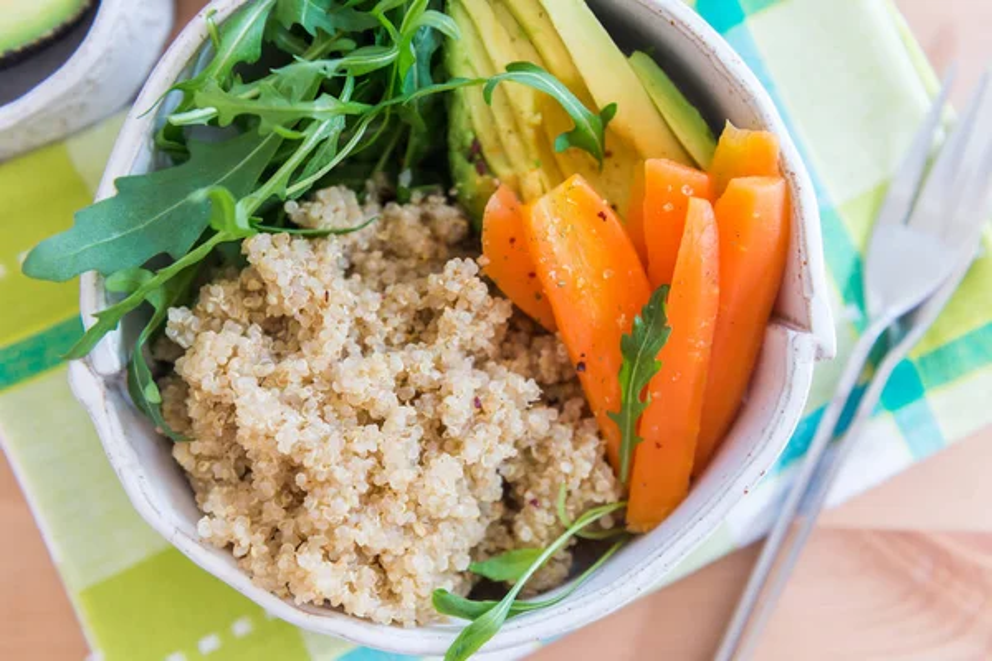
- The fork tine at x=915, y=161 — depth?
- 323 mm.
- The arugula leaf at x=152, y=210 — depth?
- 267 mm.
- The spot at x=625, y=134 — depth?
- 282 mm.
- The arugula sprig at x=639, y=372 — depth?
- 271 mm.
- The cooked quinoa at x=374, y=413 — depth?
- 270 mm.
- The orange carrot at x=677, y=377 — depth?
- 275 mm.
